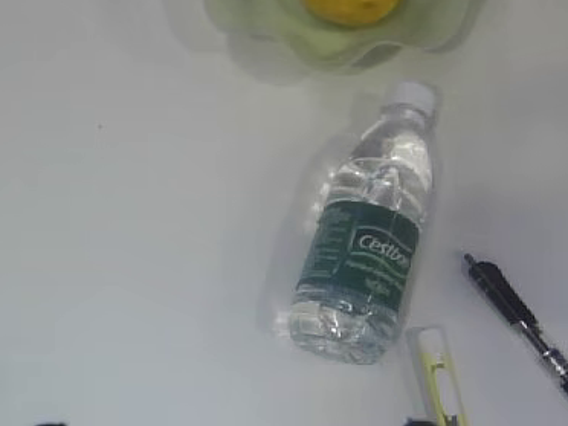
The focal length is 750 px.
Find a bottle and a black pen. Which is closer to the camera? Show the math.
Bottle: pixel (344, 318), depth ≈ 41.9 cm
Black pen: pixel (483, 272), depth ≈ 46.4 cm
Depths: 41.9 < 46.4
Answer: bottle
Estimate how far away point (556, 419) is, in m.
0.442
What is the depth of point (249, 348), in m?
0.469
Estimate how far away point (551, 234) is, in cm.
47.7
